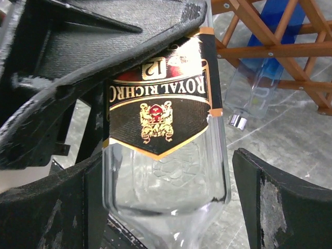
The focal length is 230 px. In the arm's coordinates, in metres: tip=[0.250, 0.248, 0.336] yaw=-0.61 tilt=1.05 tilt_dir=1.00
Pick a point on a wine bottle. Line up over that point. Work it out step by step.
Wine bottle: at (164, 137)
Where the gripper would land: (176, 152)
Error right in the image ≈ 0.000 m
Error up in the image ≈ 0.004 m
Image right, in the arm's axes = (cos(yaw), sin(yaw)) = (cos(-0.61), sin(-0.61)) = (0.820, -0.573)
Image up, in the arm's axes = (-sin(yaw), cos(yaw)) = (0.573, 0.820)
Move = error right × image right + error up × image up = 0.000 × (0.820, -0.573) + 0.004 × (0.573, 0.820) = (0.002, 0.003) m
New position = tip + move = (0.250, 0.248) + (0.002, 0.003) = (0.252, 0.251) m
Distance to move = √(0.002² + 0.003²) = 0.004 m
Lined up before moving (within 0.02 m)? 0.004 < 0.02, so yes
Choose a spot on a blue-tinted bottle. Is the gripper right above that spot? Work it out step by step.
Blue-tinted bottle: at (254, 91)
Where the gripper would land: (176, 152)
Error right in the image ≈ 0.116 m
Error up in the image ≈ 0.126 m
Image right, in the arm's axes = (cos(yaw), sin(yaw)) = (cos(-0.61), sin(-0.61)) = (0.820, -0.573)
Image up, in the arm's axes = (-sin(yaw), cos(yaw)) = (0.573, 0.820)
Move = error right × image right + error up × image up = 0.116 × (0.820, -0.573) + 0.126 × (0.573, 0.820) = (0.167, 0.037) m
New position = tip + move = (0.250, 0.248) + (0.167, 0.037) = (0.417, 0.285) m
Distance to move = √(0.167² + 0.037²) = 0.171 m
Lined up (within 0.02 m)? 0.171 ≥ 0.02, so no
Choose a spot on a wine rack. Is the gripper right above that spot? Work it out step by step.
Wine rack: at (293, 49)
Where the gripper would land: (176, 152)
Error right in the image ≈ 0.141 m
Error up in the image ≈ 0.141 m
Image right, in the arm's axes = (cos(yaw), sin(yaw)) = (cos(-0.61), sin(-0.61)) = (0.820, -0.573)
Image up, in the arm's axes = (-sin(yaw), cos(yaw)) = (0.573, 0.820)
Move = error right × image right + error up × image up = 0.141 × (0.820, -0.573) + 0.141 × (0.573, 0.820) = (0.196, 0.035) m
New position = tip + move = (0.250, 0.248) + (0.196, 0.035) = (0.446, 0.283) m
Distance to move = √(0.196² + 0.035²) = 0.199 m
Lined up (within 0.02 m)? 0.199 ≥ 0.02, so no
